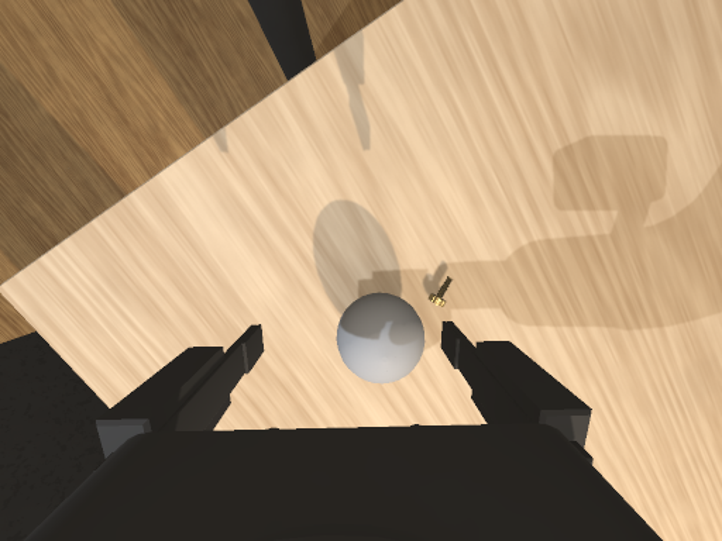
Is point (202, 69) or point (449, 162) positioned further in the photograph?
point (202, 69)

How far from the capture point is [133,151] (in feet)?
2.606

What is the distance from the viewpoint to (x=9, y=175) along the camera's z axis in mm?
802

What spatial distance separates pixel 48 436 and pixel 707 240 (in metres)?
0.809

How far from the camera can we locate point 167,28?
0.733m

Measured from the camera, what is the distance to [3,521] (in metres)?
0.302

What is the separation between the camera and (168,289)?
0.221 metres

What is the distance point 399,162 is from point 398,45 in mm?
81

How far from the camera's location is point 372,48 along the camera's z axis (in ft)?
0.617

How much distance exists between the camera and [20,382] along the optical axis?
1.225ft

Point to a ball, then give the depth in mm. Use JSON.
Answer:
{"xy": [380, 337], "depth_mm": 164}

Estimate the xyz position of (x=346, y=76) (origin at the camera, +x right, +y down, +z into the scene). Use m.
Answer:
(-0.011, -0.145, 0.191)

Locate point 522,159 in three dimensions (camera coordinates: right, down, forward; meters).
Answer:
(0.129, -0.089, 0.205)

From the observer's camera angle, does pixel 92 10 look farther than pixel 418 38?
Yes

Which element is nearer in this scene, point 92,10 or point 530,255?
point 530,255

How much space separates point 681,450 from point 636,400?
8.3 cm

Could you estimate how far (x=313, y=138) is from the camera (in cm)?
19.9

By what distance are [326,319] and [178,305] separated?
0.130 metres

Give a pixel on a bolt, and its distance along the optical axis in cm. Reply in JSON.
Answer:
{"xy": [439, 293], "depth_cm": 21.7}
